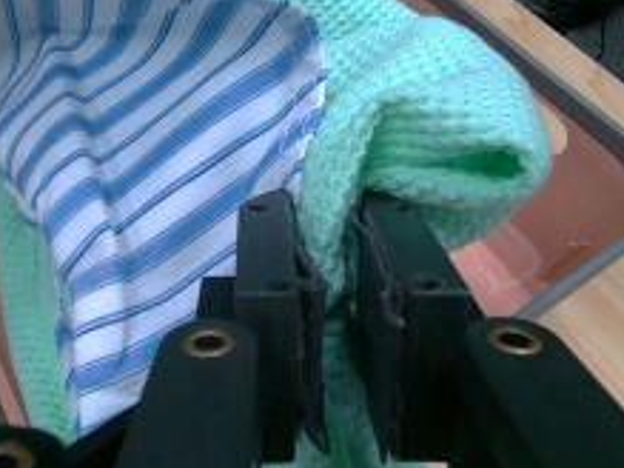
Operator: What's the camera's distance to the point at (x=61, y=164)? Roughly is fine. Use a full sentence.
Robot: The distance from the camera to the point at (x=61, y=164) comes out to 5 inches.
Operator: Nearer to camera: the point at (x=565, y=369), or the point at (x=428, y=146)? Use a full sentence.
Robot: Looking at the point at (x=565, y=369) and the point at (x=428, y=146), what sits nearer the lens is the point at (x=565, y=369).
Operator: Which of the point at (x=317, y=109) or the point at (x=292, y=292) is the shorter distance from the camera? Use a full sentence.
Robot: In the comparison between the point at (x=317, y=109) and the point at (x=292, y=292), the closer to the camera is the point at (x=292, y=292).
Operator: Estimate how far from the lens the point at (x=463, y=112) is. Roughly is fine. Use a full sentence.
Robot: In this image, the depth of the point at (x=463, y=112) is roughly 4 inches.
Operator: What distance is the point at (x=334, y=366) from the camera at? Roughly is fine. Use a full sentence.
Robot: The point at (x=334, y=366) sits 4 inches from the camera.
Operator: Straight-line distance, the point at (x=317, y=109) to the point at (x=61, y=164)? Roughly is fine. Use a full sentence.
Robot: Going straight from the point at (x=317, y=109) to the point at (x=61, y=164) covers 2 inches.
